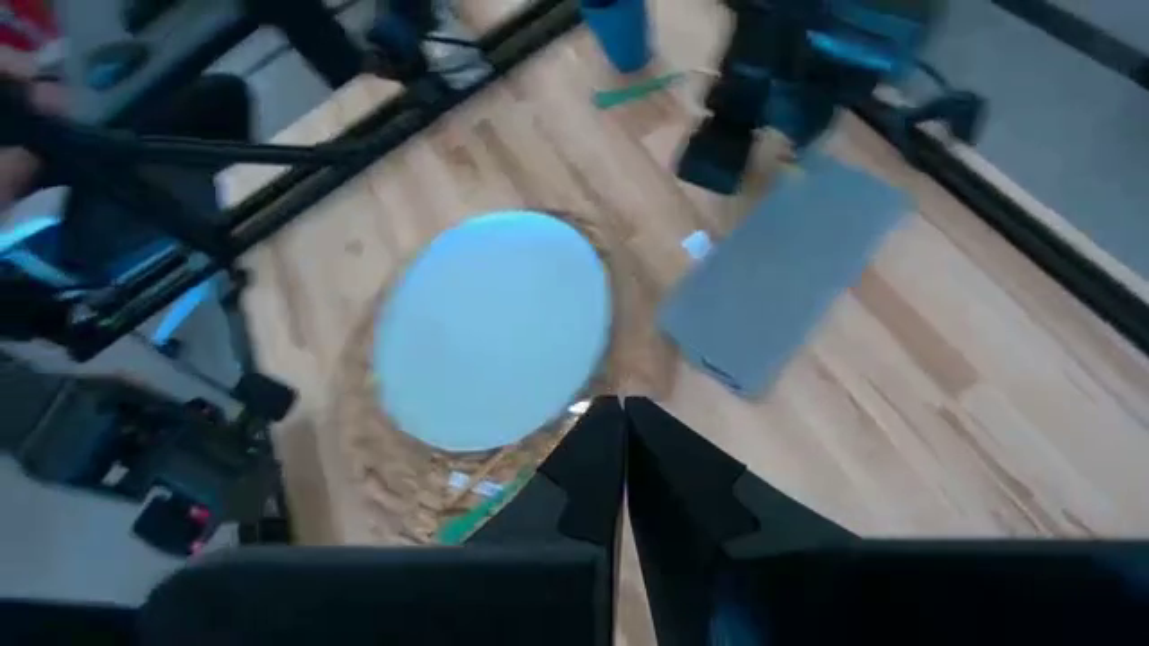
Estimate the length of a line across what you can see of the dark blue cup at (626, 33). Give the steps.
Real size ≈ 5.7 cm
Edge pixels: (596, 37), (646, 32)
Size in pixels = √((646 - 596)² + (37 - 32)²) = 50 px
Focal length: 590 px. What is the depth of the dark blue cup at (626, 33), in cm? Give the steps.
Depth = focal length · real size / size in pixels = 590 · 5.7 / 50 = 67.3 cm
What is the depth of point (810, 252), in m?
0.548
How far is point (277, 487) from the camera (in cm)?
63.8
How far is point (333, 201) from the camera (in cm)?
80.7
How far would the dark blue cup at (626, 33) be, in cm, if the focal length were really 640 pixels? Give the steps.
Depth = focal length · real size / size in pixels = 640 · 5.7 / 50 = 73.0 cm
